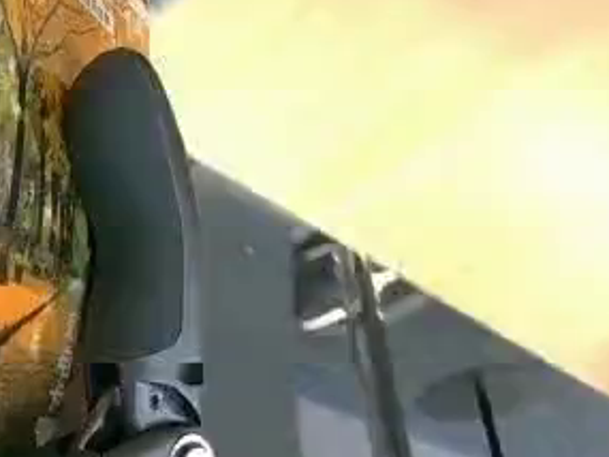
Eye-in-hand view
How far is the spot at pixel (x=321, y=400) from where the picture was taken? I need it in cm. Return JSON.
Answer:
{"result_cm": 226.3}
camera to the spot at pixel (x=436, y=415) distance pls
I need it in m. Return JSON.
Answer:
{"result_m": 2.407}
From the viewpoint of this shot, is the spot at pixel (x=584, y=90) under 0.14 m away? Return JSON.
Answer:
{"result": false}
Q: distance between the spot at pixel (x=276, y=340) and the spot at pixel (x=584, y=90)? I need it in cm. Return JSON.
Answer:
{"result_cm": 117.1}
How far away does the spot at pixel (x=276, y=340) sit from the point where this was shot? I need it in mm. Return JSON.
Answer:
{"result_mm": 1431}
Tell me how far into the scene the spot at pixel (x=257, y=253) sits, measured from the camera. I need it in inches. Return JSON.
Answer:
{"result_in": 59.4}
